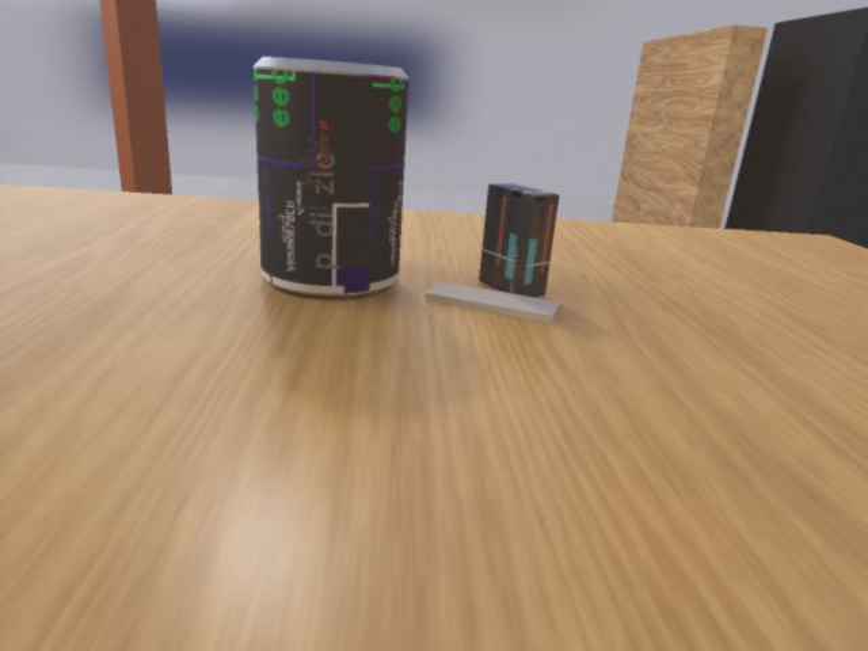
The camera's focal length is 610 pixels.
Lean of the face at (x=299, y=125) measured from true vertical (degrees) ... 0
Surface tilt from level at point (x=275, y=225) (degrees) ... 90
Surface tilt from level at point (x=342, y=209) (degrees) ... 90
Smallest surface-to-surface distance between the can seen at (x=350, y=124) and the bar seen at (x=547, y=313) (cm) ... 2
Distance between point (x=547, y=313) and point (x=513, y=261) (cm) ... 4
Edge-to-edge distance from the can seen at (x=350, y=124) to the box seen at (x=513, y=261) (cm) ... 5
